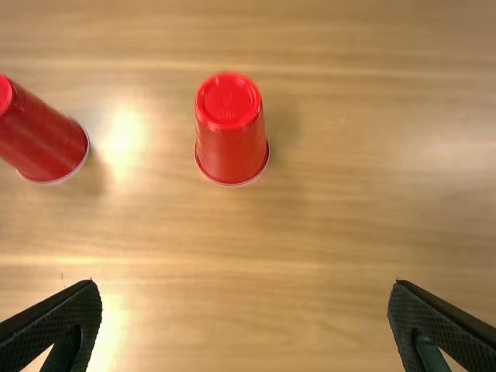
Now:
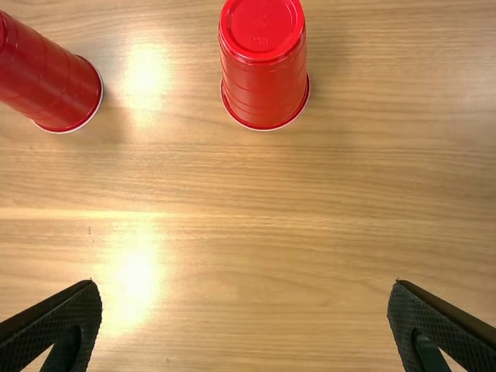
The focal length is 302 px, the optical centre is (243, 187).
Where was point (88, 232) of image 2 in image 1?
[60, 278]
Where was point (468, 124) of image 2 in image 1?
[398, 184]
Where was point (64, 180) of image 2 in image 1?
[43, 227]
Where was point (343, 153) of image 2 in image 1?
[299, 207]
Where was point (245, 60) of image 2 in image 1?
[215, 129]
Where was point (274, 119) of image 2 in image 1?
[240, 176]
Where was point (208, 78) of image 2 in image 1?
[184, 141]
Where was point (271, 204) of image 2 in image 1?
[237, 251]
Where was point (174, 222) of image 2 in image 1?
[147, 268]
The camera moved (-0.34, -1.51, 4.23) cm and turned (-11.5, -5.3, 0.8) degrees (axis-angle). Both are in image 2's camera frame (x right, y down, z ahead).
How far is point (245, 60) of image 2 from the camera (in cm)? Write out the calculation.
Match in image 1: (215, 129)
Lens distortion: small
With the camera's turn undone = (215, 129) rotated by (11.5, 5.3, -0.8) degrees = (241, 63)
Disparity in x = 241 - 245 = -4 px, too small to triangulate
Depth by eye: about 21.9 cm
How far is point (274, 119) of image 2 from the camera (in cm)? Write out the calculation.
Match in image 1: (240, 176)
Lens distortion: small
With the camera's turn undone = (240, 176) rotated by (11.5, 5.3, -0.8) degrees = (268, 114)
Disparity in x = 268 - 274 = -6 px, too small to triangulate
Depth by eye: about 30.5 cm
